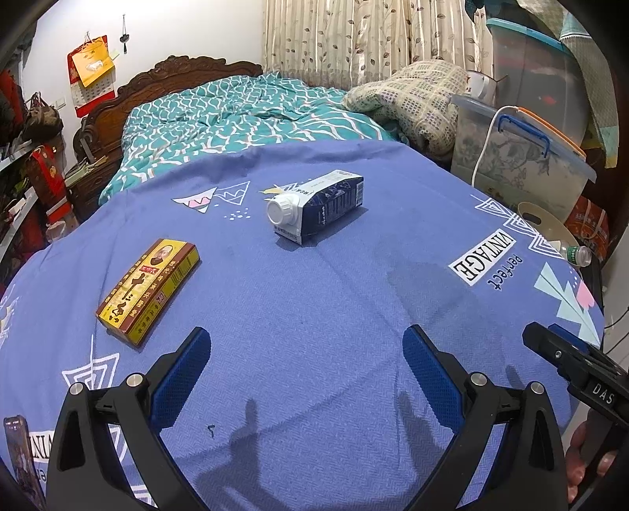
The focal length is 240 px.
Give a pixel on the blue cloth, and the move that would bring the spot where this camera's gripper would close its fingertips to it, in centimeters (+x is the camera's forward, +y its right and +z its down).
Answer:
[334,299], offset (7.9, 2.3, -0.4)

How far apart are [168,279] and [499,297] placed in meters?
0.342

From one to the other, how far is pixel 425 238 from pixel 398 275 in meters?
0.082

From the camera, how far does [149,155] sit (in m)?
0.635

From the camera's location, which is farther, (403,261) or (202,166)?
(202,166)

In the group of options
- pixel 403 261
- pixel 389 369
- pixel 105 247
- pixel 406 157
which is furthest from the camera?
pixel 406 157

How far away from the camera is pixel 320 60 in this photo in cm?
132.2

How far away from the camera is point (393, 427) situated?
0.420ft

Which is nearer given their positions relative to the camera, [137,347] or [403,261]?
[137,347]

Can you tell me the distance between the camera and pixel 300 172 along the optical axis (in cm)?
43.7

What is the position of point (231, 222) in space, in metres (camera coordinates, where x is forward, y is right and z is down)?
(0.309, -0.103, -0.056)

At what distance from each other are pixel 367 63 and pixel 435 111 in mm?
1036

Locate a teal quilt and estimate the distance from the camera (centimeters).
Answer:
(244,110), 107.6 centimeters

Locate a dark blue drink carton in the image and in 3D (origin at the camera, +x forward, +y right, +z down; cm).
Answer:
(319, 206), at (25.2, 1.1, -6.2)

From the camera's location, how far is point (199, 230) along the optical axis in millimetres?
298

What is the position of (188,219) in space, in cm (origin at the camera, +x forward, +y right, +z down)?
(32.4, -17.8, -6.6)

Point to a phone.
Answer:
(20, 456)

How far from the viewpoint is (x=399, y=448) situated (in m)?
0.116

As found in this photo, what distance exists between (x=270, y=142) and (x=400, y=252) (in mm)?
504

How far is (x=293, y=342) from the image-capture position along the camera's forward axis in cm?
17.9

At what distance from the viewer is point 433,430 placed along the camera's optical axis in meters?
0.121

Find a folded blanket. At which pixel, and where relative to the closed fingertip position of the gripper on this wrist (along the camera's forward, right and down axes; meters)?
(413, 94), offset (0.420, 0.321, -0.554)
